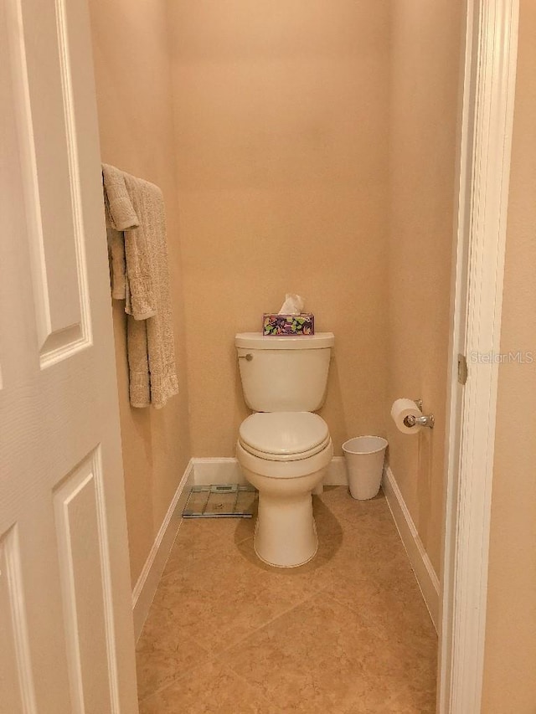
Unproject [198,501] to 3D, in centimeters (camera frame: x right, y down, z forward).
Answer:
(-33, 69, 254)

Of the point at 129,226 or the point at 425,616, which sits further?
the point at 425,616

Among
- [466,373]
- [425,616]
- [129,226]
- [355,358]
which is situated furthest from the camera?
[355,358]

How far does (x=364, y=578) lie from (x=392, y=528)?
0.39 meters

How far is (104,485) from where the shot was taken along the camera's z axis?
0.99m

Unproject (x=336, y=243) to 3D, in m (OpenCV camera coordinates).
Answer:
(0.32, -0.53, 2.46)

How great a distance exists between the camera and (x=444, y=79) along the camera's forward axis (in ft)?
5.00

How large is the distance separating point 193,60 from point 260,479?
1.82 metres

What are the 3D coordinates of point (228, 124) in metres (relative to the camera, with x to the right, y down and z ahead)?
(-0.18, -1.05, 2.38)

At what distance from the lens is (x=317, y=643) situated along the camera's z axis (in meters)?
1.62

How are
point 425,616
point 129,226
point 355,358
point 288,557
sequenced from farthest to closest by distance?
1. point 355,358
2. point 288,557
3. point 425,616
4. point 129,226

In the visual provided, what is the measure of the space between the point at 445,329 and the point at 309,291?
1054 mm

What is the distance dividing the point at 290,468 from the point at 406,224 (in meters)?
1.03

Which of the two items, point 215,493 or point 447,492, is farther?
point 215,493

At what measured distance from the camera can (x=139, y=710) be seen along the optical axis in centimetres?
141

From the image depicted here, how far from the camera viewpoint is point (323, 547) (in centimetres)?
214

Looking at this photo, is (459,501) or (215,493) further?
(215,493)

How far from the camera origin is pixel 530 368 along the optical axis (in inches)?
39.7

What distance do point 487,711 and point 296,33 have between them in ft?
8.15

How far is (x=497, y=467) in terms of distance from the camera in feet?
3.43

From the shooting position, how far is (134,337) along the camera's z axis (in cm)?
161

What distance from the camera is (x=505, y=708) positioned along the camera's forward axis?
3.67 ft

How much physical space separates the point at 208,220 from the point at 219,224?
5cm
